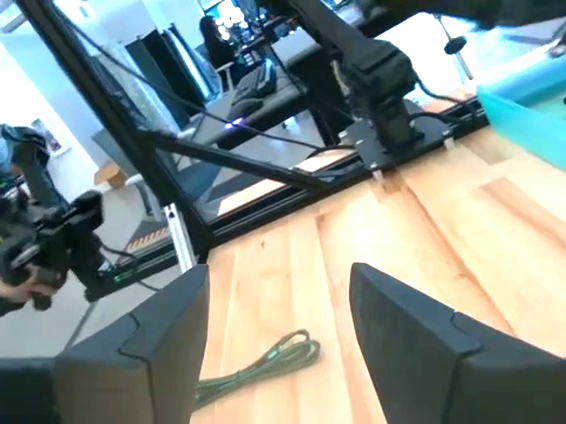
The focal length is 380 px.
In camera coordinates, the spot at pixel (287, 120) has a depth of 108.3 cm.
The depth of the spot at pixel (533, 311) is 31.9 cm.
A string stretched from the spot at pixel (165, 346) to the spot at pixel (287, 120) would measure 105.9 cm.
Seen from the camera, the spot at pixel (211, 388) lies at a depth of 39.4 cm.
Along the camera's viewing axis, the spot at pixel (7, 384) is 3.3 cm out.
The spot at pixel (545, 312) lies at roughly 31.5 cm from the camera.
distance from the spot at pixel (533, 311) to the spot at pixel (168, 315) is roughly 33.6 cm
